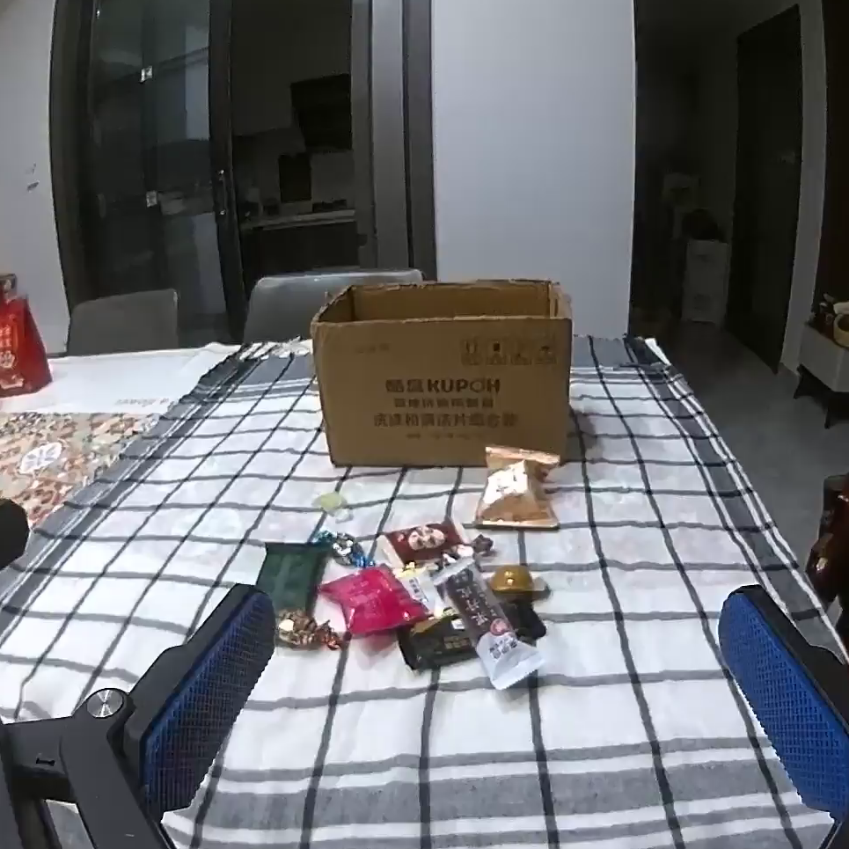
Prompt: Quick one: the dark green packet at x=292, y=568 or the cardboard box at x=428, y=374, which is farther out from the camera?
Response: The cardboard box.

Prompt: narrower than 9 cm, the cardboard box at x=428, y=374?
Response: No.

